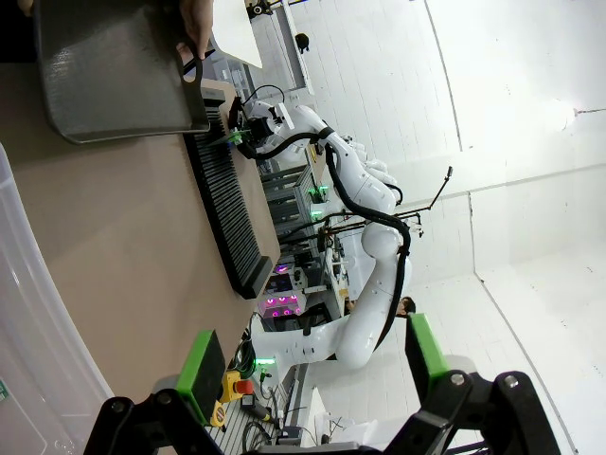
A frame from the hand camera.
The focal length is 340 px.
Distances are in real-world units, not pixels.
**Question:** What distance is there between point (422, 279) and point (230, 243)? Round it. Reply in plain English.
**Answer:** roughly 4.4 metres

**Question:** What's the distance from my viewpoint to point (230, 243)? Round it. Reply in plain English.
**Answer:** It's roughly 0.7 metres from the lens.

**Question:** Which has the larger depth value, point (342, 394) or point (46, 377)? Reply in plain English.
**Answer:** Point (342, 394) is deeper.

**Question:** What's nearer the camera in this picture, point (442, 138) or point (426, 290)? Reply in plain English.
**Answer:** Point (442, 138) sits closer.

